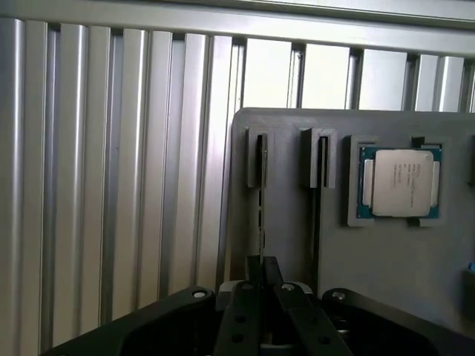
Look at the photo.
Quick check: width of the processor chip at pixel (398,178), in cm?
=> 5.1 centimeters.
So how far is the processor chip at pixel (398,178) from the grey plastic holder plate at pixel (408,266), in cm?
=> 6.5 centimeters.
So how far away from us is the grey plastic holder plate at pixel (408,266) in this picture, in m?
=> 0.197 meters.
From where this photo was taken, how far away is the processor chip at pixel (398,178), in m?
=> 0.180 meters.
